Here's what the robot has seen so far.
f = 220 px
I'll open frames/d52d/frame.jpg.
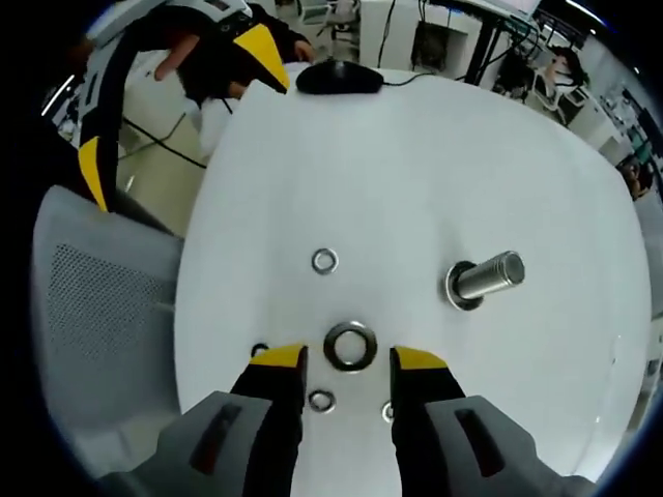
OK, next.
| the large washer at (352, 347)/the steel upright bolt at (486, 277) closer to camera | the steel upright bolt |
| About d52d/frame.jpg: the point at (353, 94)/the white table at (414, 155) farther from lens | the point at (353, 94) |
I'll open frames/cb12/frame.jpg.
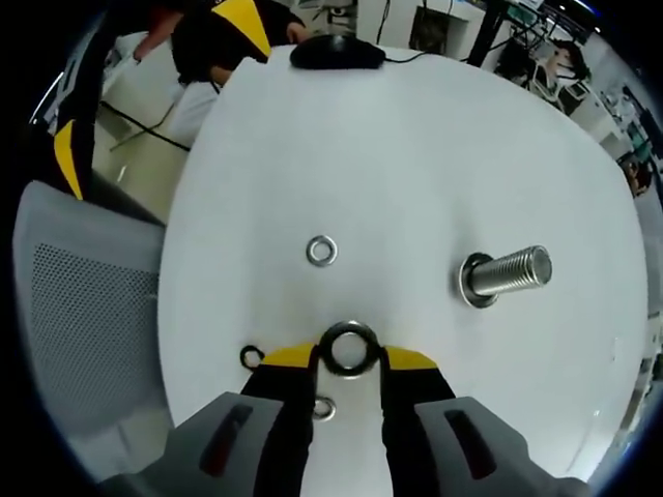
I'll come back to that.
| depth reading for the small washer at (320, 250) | 13.7 cm |
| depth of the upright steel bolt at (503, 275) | 8.5 cm |
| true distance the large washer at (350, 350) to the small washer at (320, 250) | 6.4 cm |
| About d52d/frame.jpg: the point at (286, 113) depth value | 21.4 cm |
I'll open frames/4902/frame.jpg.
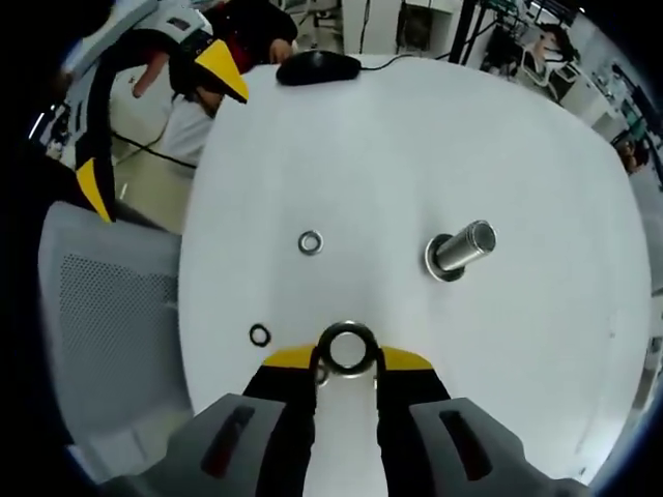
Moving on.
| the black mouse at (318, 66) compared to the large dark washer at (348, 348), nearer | the large dark washer |
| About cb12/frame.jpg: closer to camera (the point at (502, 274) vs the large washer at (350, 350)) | the point at (502, 274) |
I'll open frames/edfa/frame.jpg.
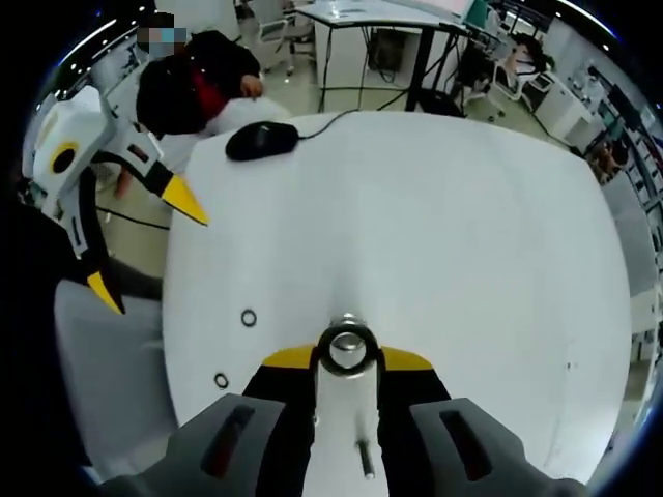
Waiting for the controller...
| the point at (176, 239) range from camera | 24.3 cm |
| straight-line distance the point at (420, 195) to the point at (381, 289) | 12.9 cm |
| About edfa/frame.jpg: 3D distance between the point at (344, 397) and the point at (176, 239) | 28.8 cm |
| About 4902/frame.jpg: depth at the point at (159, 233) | 16.7 cm |
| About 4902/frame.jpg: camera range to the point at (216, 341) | 15.8 cm |
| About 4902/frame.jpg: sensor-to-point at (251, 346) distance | 15.5 cm |
